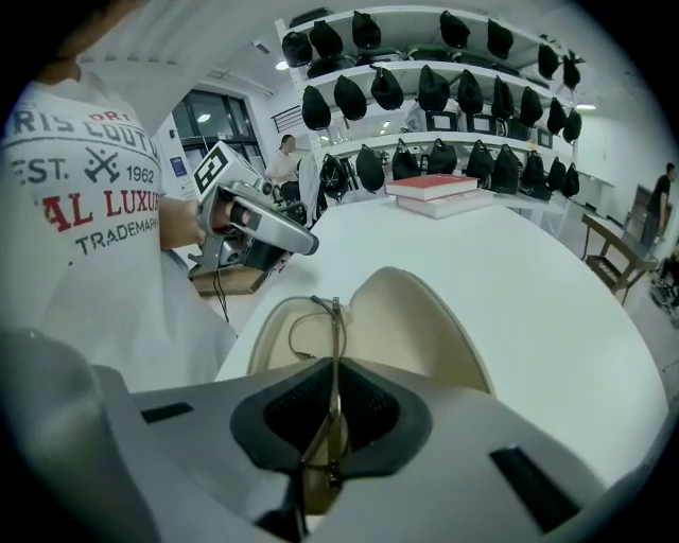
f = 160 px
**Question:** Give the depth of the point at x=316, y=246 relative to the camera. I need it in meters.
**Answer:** about 0.18 m

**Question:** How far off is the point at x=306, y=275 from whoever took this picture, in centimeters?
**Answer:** about 27 cm

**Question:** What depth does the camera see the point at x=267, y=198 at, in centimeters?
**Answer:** about 22 cm

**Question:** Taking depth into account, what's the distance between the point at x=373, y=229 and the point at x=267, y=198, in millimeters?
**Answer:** about 231 mm

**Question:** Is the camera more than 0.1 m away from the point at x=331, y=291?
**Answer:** yes

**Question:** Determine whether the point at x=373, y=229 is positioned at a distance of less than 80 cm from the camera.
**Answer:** yes

